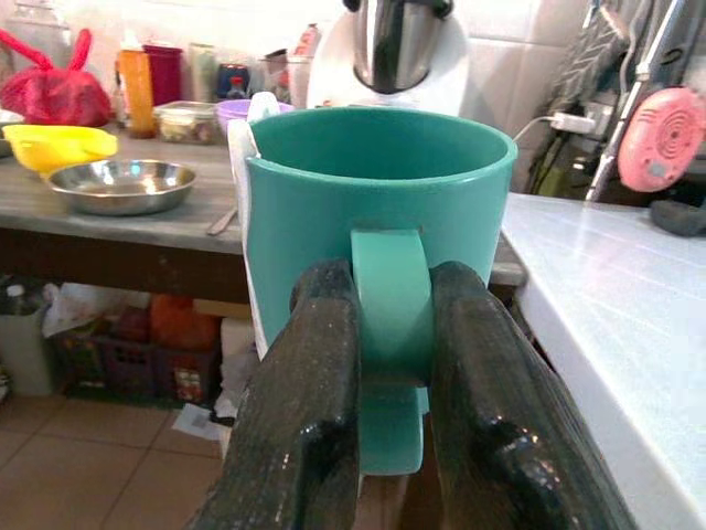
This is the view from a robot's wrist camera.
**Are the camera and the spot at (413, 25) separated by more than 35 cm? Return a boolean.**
true

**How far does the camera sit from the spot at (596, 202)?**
76.4 cm

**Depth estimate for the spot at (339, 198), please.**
9.4 cm

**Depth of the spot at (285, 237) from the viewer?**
10.7 cm

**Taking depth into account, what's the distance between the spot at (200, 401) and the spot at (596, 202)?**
104.7 cm

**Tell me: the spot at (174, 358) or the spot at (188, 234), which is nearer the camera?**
the spot at (188, 234)

